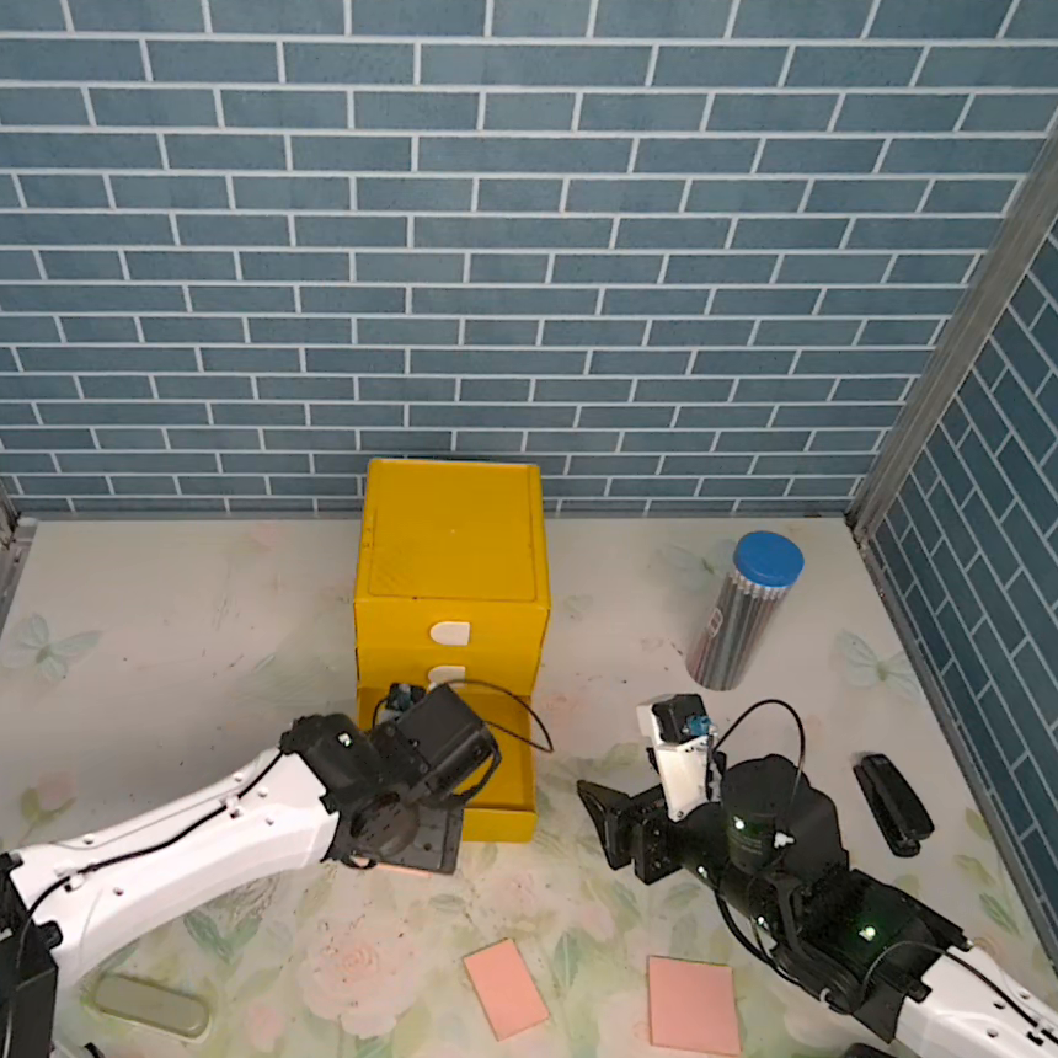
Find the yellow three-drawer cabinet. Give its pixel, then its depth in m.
(452, 588), 0.871 m
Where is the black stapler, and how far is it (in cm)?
(903, 821), 92.5 cm
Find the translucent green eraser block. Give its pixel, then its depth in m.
(128, 1000), 0.813 m
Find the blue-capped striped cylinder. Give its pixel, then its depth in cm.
(735, 629), 98.2 cm
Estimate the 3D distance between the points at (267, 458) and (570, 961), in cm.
71.3
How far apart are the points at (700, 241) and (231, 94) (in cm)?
50.4
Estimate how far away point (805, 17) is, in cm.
80.8
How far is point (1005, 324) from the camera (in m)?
1.00
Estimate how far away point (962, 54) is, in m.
0.83
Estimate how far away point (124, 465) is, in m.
1.21
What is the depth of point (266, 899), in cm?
89.7
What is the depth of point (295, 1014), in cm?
83.2
